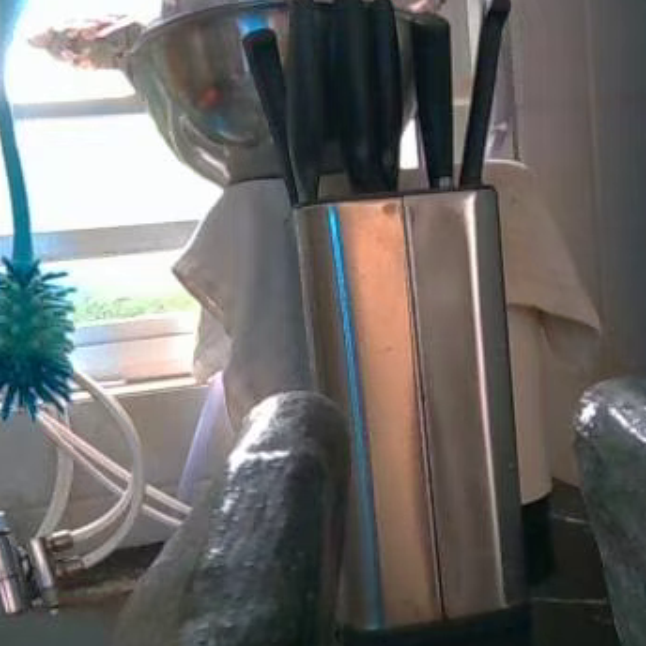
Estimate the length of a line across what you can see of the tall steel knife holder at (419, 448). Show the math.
True size ≈ 22.0 cm
Endpoints: (394, 197), (437, 625)
Size in the image = √((437 - 394)² + (625 - 197)²) = 430 px
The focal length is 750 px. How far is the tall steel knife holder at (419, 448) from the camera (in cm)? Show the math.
Depth = focal length · true size / size in the image = 750 · 22.0 / 430 = 38.4 cm
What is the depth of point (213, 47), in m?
0.44
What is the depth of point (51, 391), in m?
0.41
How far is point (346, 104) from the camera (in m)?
0.39
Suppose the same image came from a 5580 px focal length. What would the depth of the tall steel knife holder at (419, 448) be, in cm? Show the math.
Depth = focal length · true size / size in the image = 5580 · 22.0 / 430 = 285.5 cm
